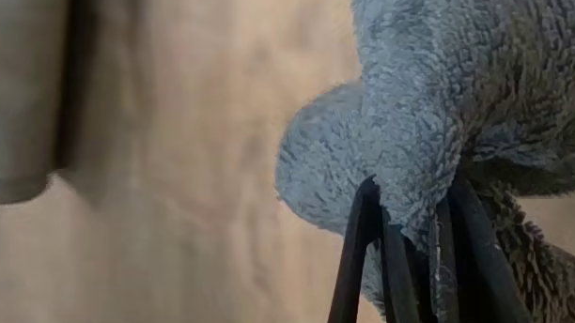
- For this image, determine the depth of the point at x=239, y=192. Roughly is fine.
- 494 mm
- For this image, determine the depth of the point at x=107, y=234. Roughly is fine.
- 657 mm
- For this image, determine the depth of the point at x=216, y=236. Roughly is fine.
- 534 mm
